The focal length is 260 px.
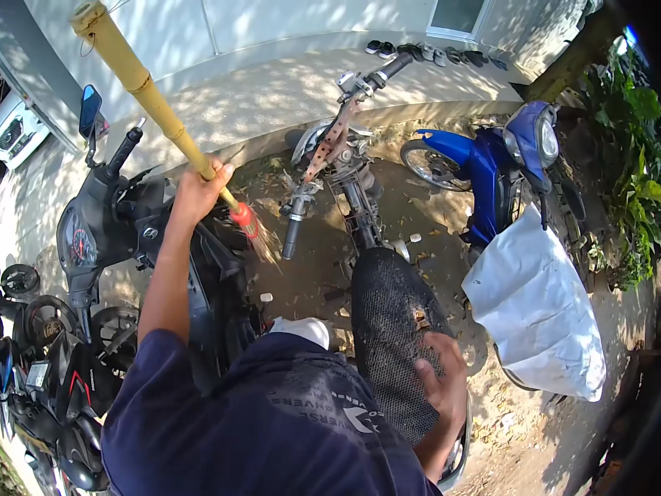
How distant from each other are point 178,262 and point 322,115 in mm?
1310

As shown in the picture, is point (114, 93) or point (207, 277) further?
point (114, 93)

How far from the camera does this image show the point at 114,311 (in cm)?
98.4

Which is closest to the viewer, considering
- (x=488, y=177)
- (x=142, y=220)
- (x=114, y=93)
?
(x=142, y=220)

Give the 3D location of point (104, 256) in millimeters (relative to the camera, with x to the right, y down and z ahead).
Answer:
(-567, 26, 455)

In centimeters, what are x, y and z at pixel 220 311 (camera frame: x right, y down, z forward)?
(-41.7, 24.6, 89.1)

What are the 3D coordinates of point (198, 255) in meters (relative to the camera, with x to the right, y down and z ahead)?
(-0.462, 0.028, 0.807)

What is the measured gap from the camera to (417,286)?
2.393ft

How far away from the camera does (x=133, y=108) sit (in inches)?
49.94

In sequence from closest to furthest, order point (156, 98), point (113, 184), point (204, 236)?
1. point (156, 98)
2. point (113, 184)
3. point (204, 236)

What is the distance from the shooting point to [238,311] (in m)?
0.96

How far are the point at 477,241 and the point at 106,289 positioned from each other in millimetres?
2287

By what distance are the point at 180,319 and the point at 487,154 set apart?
4.192ft

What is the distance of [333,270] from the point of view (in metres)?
1.42

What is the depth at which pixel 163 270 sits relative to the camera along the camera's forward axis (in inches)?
11.64

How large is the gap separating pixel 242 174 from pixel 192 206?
4.351 feet

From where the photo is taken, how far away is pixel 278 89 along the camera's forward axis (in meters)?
1.36

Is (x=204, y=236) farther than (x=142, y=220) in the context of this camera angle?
Yes

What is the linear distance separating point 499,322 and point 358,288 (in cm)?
81.9

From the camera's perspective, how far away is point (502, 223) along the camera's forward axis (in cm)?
102.6

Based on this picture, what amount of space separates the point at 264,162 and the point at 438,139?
106.5cm

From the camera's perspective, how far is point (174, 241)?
30.1 centimetres

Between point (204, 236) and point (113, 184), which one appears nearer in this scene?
point (113, 184)
